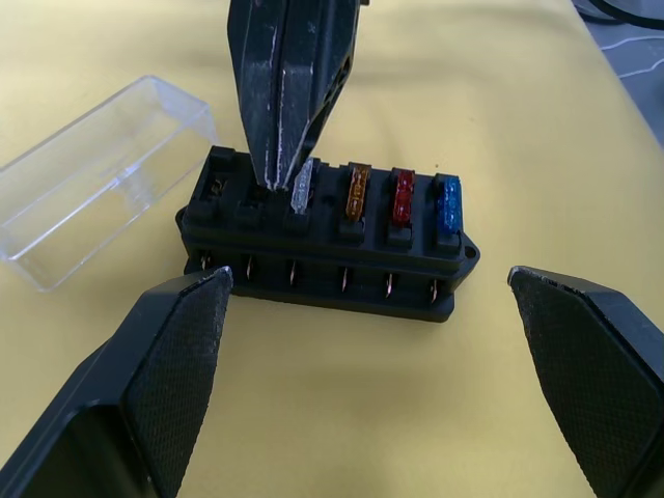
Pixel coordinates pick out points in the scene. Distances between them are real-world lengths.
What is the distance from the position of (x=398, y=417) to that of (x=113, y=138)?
16.0 centimetres

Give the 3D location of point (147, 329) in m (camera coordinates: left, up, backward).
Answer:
(0.030, -0.014, -0.065)

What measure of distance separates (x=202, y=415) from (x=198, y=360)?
0.038 ft

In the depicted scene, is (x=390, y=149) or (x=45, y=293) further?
(x=390, y=149)

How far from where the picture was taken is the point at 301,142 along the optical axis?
4.13 inches

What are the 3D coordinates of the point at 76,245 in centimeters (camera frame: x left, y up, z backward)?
(9.4, 0.0, -14.8)

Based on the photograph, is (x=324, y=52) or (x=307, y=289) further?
(x=307, y=289)

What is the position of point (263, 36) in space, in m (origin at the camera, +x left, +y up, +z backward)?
(0.018, 0.053, -0.104)

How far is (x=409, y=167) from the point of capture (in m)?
0.182

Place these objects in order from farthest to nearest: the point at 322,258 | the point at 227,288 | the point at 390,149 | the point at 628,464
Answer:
the point at 390,149 → the point at 322,258 → the point at 227,288 → the point at 628,464

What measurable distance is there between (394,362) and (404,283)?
27 millimetres

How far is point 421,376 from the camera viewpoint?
131 millimetres

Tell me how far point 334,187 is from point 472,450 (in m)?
0.093

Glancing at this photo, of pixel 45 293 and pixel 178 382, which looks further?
pixel 45 293

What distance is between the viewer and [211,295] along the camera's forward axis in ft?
0.286

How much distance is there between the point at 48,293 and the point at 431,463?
0.135 metres

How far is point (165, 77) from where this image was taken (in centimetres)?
19.8

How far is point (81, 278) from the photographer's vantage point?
0.466ft

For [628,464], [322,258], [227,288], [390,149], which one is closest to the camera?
[628,464]

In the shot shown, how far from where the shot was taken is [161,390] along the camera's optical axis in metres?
0.063

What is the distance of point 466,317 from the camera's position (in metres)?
0.145

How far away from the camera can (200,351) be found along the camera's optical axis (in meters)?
0.079

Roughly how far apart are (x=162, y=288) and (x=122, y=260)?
8.3 cm
